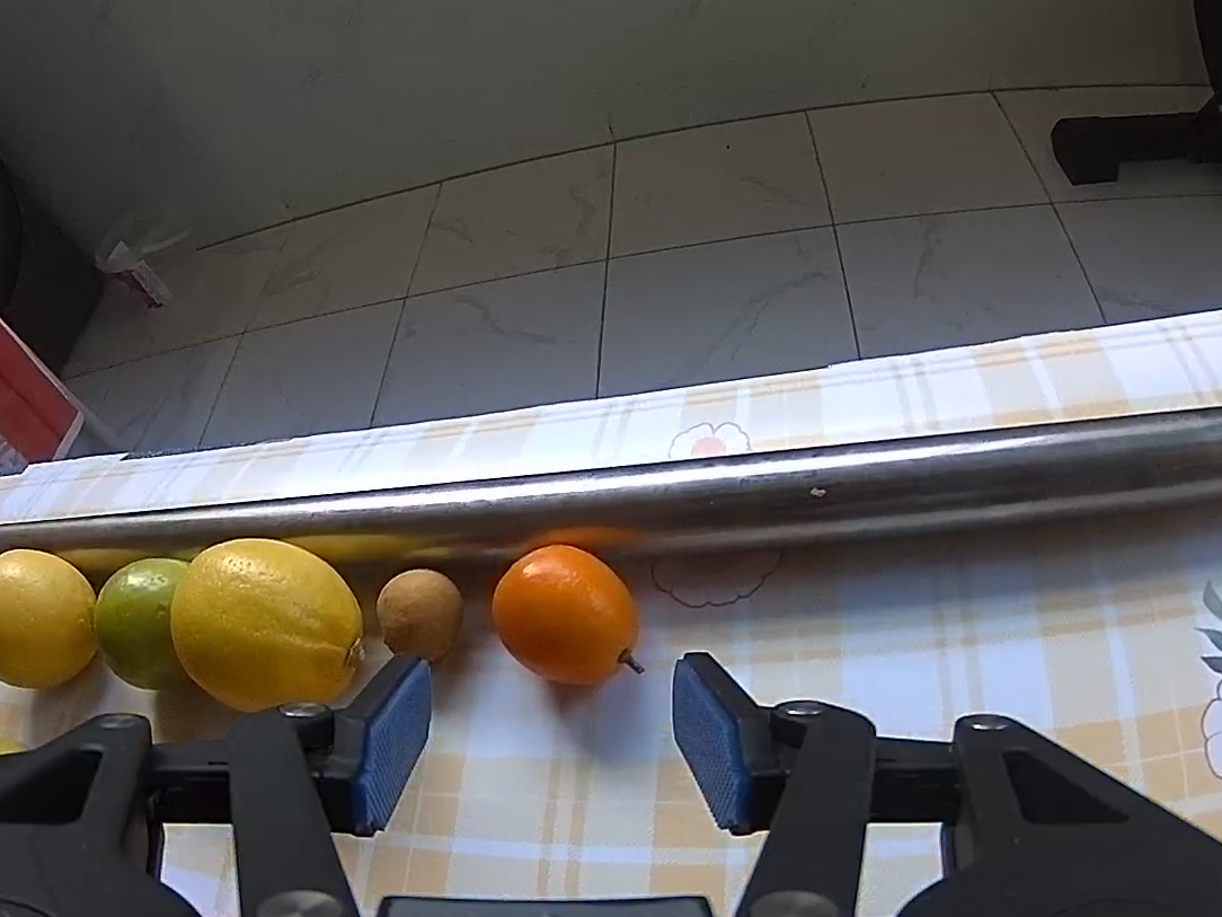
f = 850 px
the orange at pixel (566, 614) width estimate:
4.0 centimetres
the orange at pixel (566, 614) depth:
21.8 centimetres
